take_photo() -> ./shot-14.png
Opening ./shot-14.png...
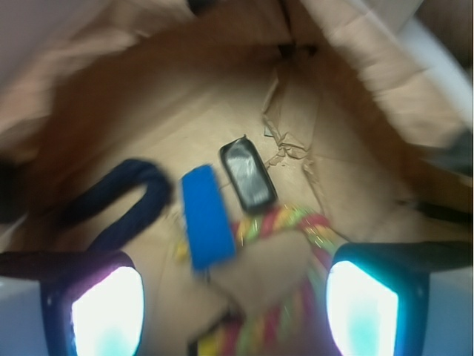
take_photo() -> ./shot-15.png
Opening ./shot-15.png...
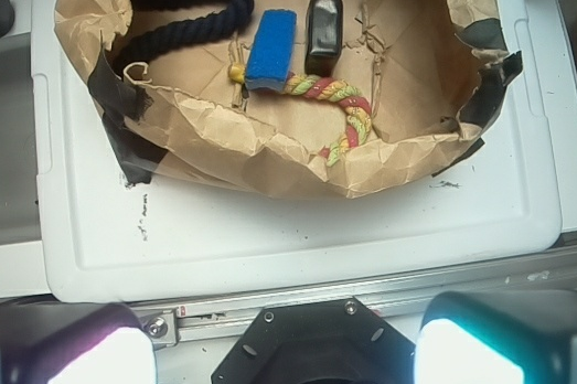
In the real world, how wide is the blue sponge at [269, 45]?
2.8 centimetres

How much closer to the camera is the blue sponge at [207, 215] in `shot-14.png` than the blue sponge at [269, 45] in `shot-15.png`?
9.7 centimetres

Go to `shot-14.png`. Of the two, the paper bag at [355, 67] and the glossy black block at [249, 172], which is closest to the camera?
the paper bag

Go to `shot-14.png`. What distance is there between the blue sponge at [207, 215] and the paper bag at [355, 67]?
11.4 centimetres

